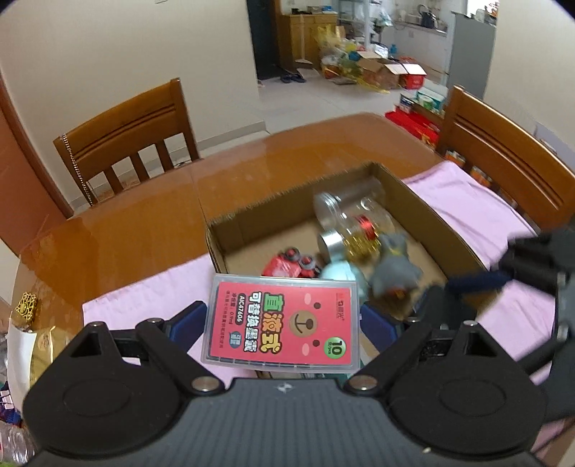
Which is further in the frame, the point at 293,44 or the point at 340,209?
the point at 293,44

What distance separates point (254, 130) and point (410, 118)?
124.2 centimetres

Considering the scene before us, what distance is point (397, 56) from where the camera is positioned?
10.924ft

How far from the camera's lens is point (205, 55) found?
1.46 metres

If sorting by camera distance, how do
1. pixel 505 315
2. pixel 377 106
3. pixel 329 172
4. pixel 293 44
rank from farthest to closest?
1. pixel 293 44
2. pixel 377 106
3. pixel 329 172
4. pixel 505 315

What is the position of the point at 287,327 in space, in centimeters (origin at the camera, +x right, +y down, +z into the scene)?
(0.2, 4.5, 13.7)

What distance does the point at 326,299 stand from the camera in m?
0.14

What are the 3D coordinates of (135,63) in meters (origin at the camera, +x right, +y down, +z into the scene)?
(-0.983, -1.181, 1.269)

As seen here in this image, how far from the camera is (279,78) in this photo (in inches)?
121.65

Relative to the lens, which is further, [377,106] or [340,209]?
[377,106]

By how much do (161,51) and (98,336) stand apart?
1932mm

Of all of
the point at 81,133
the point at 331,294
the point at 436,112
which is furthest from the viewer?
the point at 436,112

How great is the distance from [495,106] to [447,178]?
56.02 inches

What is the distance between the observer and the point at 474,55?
3.924 ft

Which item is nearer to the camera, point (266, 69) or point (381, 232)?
point (381, 232)

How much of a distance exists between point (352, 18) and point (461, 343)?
14.309 ft

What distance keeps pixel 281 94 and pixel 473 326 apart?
119.99 inches

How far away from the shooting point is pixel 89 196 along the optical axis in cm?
59.4

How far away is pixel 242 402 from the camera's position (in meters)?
0.05

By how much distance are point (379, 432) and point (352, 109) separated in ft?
8.79

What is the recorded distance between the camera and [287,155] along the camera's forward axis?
50.2cm

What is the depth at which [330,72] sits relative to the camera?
2.90m

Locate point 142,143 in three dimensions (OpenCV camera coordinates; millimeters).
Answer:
(-390, -273, 628)
